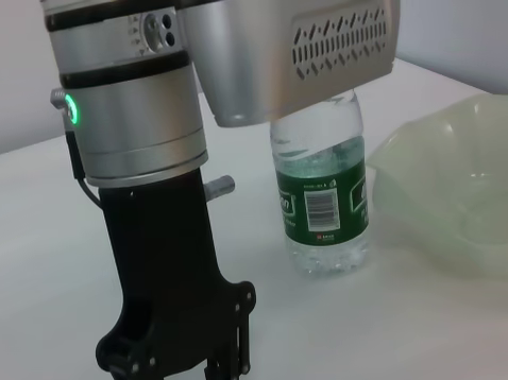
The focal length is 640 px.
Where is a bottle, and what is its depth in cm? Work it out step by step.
Position in the image: (317, 142)
Endpoints: (280, 192), (365, 179)
Span in the image = √((365 − 280)² + (192 − 179)²) = 86 px
Actual span ≈ 5.6 cm
Depth = focal length × actual span / span in the image = 640 × 5.6 / 86 = 41.7 cm
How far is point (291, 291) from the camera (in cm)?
45.7
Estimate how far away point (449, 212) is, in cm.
48.8
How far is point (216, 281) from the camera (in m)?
0.310
